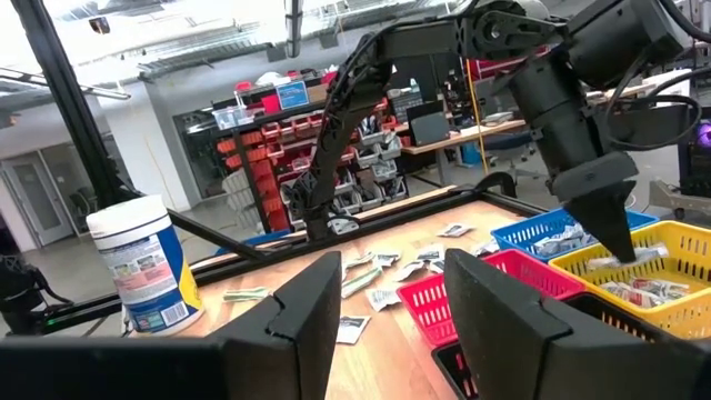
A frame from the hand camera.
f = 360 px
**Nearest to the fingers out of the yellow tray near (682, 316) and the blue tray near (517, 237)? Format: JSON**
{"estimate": "yellow tray"}

